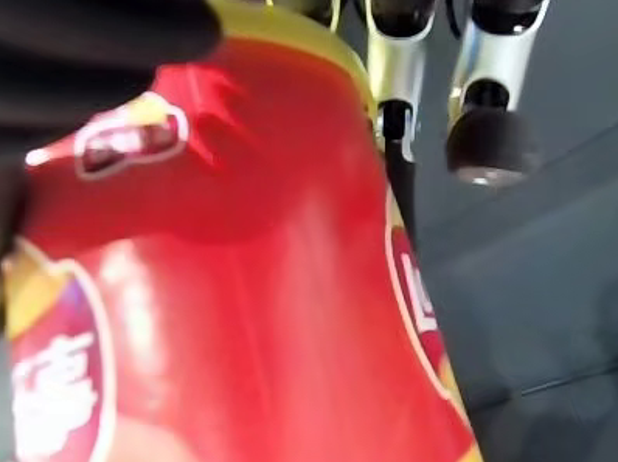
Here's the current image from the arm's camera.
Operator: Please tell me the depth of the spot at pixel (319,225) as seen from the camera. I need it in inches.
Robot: approximately 2.9 inches
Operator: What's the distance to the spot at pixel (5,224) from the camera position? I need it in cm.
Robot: approximately 7.7 centimetres
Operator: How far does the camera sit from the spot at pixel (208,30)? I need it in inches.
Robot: approximately 2.5 inches
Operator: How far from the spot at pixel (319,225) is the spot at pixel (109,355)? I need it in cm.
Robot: approximately 3.4 centimetres
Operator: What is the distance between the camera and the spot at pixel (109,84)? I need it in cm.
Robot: approximately 6.3 centimetres
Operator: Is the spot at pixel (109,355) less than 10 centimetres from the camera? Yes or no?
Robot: yes
